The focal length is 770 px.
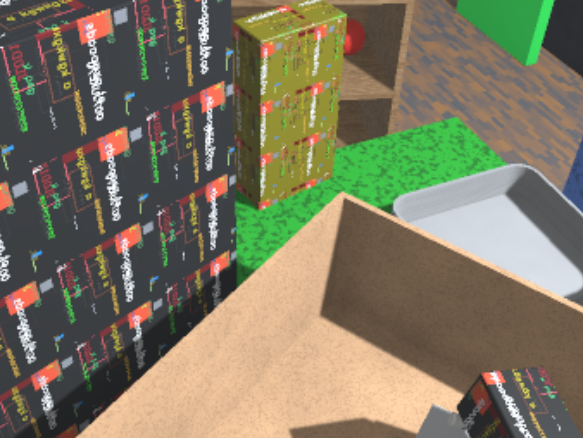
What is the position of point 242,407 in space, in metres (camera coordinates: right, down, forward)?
(-0.037, 0.142, 0.577)

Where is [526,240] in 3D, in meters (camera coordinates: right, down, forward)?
(0.227, 0.020, 0.727)

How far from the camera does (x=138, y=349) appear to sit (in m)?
0.560

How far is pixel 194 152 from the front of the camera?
497 mm

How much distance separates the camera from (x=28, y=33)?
37.6cm

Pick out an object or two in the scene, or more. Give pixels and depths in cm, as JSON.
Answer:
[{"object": "box", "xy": [287, 99], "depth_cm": 68.4}]

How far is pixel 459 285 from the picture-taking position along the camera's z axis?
1.832 feet

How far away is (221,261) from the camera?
1.904 ft

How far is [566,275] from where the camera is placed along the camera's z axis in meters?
0.693

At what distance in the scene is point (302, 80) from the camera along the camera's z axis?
2.240ft

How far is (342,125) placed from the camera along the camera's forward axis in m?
1.919
